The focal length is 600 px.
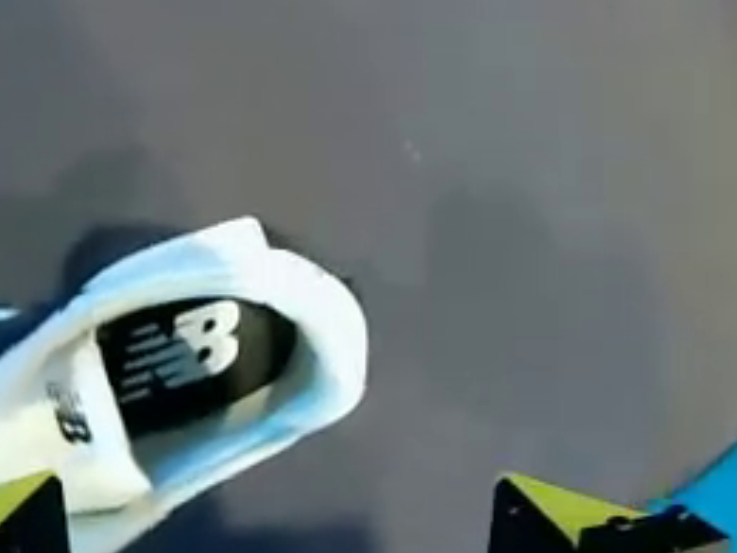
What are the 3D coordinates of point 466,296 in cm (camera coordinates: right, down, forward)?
(5.3, 1.1, 32.2)

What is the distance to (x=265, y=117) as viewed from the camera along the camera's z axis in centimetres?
27.5

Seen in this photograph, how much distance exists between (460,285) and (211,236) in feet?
0.448

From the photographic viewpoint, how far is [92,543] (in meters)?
0.163

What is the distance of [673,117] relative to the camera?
0.381m

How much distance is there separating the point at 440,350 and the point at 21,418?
0.216 m

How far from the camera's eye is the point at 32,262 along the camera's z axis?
0.239 metres

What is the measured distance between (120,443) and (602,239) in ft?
0.997

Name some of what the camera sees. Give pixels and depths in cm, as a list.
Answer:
- insole (188, 353): 22.8 cm

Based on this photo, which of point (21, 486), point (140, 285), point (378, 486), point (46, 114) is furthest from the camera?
point (378, 486)

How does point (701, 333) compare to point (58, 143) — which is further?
point (701, 333)

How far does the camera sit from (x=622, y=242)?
0.365 meters

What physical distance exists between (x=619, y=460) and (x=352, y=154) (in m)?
0.280

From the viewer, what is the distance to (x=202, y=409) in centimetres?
23.2

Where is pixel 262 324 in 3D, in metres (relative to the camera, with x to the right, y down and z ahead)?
(-0.042, 0.019, 0.235)

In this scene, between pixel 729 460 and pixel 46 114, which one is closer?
pixel 46 114

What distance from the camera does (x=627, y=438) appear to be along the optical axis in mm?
382

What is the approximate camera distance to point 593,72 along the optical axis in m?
0.350
